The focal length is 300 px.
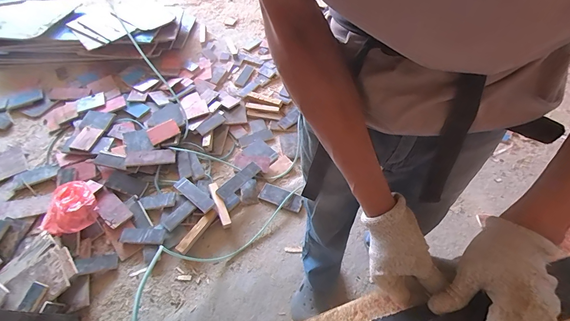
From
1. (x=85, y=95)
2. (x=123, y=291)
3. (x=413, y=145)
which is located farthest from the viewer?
(x=85, y=95)

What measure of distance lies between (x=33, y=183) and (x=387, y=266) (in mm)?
1611

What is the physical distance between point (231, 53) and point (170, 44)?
0.41 m

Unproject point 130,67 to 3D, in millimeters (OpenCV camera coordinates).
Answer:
(-980, -589, 1915)

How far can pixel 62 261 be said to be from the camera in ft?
3.63

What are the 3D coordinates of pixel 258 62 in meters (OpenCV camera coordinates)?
(-0.177, -0.659, 2.031)

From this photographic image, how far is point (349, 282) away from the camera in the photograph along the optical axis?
1.16 metres

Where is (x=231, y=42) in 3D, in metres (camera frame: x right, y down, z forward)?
(-0.384, -0.845, 2.161)

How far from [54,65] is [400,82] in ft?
6.44

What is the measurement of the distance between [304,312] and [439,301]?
0.78 m

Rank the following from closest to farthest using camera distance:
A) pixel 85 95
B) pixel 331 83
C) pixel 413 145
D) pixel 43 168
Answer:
pixel 331 83 < pixel 413 145 < pixel 43 168 < pixel 85 95

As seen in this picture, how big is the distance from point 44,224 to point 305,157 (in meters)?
1.23

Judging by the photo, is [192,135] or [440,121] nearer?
[440,121]

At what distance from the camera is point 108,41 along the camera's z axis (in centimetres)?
187.5

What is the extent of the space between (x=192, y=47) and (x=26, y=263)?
1.54 m

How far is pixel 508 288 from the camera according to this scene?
303mm

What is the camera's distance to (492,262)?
0.33m

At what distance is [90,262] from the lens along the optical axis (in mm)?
1144

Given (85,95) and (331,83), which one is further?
(85,95)

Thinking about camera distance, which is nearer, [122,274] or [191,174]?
[122,274]

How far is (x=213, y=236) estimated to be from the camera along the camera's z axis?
125.7cm

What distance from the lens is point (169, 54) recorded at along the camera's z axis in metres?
2.00

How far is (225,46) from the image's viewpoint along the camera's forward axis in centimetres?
212.1
